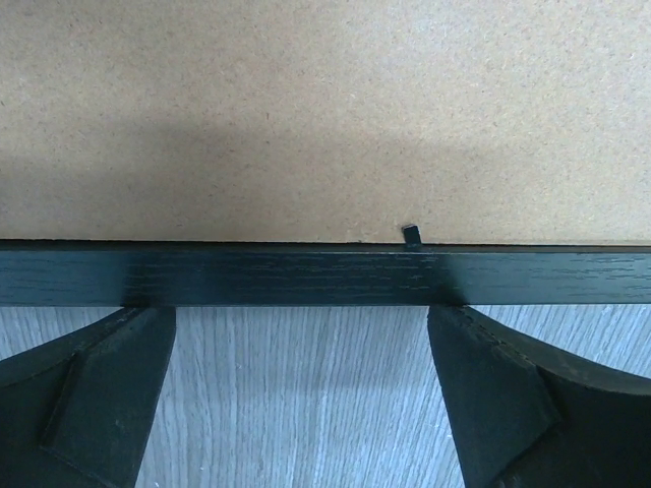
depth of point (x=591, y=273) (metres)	0.14
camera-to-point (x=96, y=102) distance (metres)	0.11
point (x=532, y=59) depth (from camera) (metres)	0.12
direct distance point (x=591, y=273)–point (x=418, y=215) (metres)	0.06
